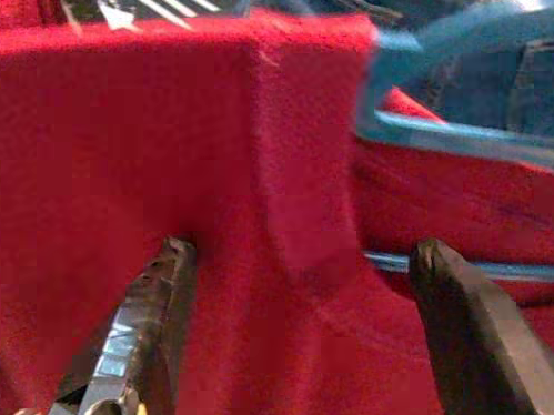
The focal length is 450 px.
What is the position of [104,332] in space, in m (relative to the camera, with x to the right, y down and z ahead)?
(-0.028, 0.020, 0.070)

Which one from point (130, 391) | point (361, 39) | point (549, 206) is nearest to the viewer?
point (130, 391)

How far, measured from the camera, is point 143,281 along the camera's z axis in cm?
8.1

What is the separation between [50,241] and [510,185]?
0.108 meters

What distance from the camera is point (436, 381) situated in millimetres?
89

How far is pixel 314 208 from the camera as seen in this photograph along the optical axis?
0.317 feet

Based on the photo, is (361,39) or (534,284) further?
(534,284)

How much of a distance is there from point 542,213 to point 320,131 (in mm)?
64

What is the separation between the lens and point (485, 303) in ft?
0.257

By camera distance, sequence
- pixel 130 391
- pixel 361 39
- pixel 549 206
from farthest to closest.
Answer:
pixel 549 206
pixel 361 39
pixel 130 391

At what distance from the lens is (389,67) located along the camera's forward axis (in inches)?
3.32

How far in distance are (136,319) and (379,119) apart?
6.0 centimetres

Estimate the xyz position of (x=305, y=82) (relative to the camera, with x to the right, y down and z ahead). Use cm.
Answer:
(0.5, -2.2, 8.1)

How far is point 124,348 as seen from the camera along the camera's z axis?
67 mm

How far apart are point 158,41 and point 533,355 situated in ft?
0.257

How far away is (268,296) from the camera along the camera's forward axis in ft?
0.373

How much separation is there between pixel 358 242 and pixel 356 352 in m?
0.034

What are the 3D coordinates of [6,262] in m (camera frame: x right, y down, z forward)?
(-0.060, 0.012, 0.096)

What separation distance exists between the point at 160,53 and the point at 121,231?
1.71 inches

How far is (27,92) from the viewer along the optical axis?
8.0 centimetres

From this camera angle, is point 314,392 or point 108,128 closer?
point 108,128

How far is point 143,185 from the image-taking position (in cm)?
10.0

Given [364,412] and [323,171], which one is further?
[364,412]
